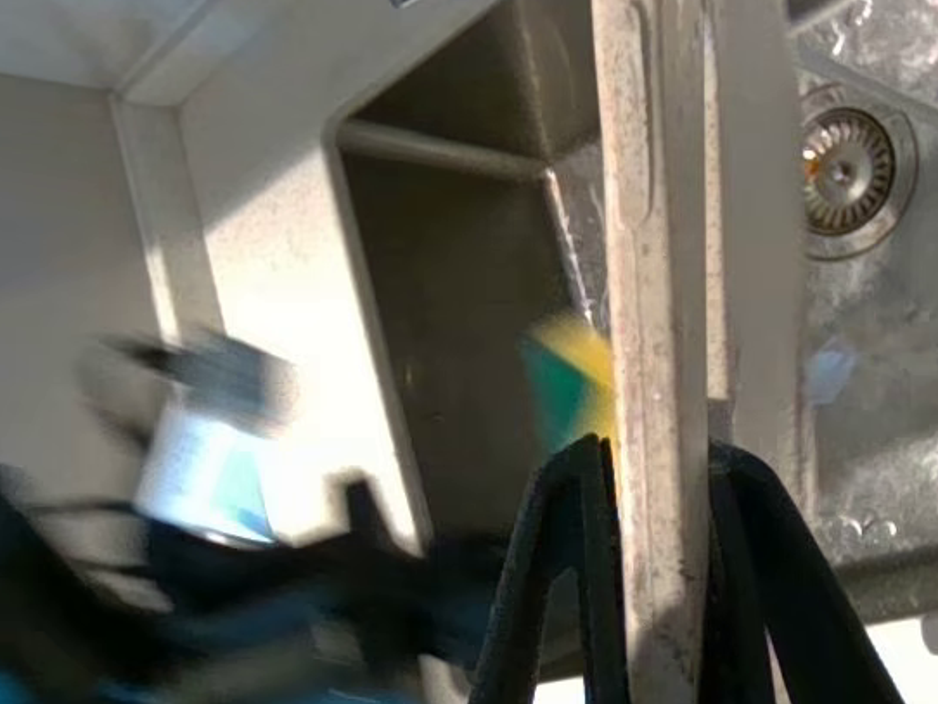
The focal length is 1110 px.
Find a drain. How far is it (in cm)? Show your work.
Position in the image: (860, 149)
Edge pixels: (859, 106), (859, 251)
Size in pixels = 251 - 106 = 145 px
Physical size ~ 9.5 cm
Depth = focal length * physical size / size in pixels = 1110 * 9.5 / 145 = 72.7 cm
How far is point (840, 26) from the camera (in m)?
0.723
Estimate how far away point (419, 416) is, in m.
0.764
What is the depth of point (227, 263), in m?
0.860
